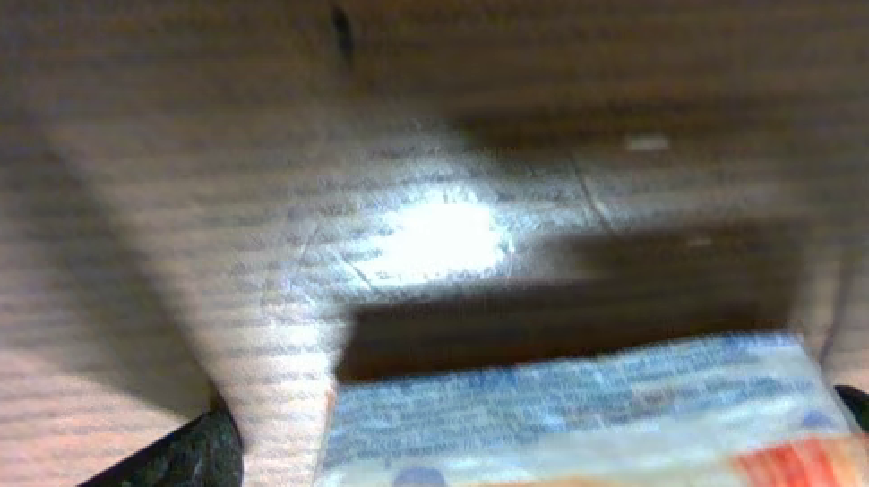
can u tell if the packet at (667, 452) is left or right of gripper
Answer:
right
